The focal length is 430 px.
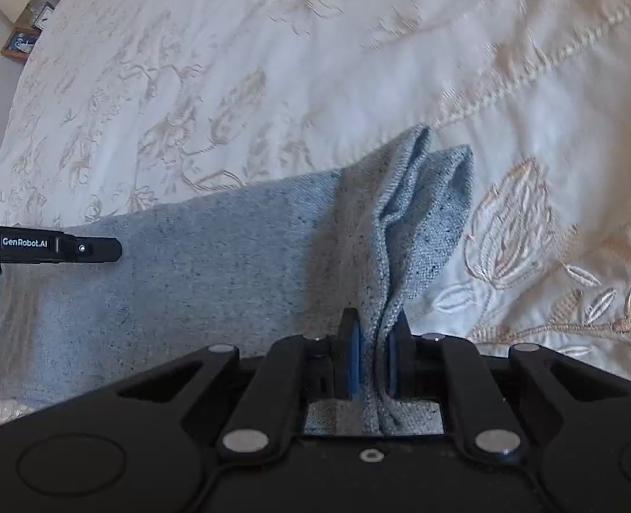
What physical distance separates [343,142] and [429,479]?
0.203 m

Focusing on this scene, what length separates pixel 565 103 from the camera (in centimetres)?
15.4

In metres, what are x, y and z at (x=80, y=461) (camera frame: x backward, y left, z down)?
(-0.052, 0.036, 0.031)

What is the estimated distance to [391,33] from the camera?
0.236 metres

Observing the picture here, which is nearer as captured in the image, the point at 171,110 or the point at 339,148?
the point at 339,148

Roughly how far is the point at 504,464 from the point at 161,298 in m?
0.244

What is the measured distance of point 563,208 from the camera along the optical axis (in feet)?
0.490

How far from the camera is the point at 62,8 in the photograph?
105.0cm

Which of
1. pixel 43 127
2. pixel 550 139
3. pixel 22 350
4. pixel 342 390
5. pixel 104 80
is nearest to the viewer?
pixel 342 390

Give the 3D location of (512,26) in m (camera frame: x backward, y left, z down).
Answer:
(-0.180, -0.099, -0.118)

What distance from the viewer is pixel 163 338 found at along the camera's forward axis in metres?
0.250

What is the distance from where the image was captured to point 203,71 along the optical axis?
35.5cm

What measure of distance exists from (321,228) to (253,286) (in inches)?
1.92

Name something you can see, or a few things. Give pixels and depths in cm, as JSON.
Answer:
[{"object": "bedspread", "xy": [536, 8], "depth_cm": 17.2}, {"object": "pants", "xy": [225, 250], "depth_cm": 23.7}]

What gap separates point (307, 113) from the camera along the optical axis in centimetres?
25.8

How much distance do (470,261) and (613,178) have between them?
70 mm

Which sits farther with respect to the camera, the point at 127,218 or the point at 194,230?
the point at 127,218

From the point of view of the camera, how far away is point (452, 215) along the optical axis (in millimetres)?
150
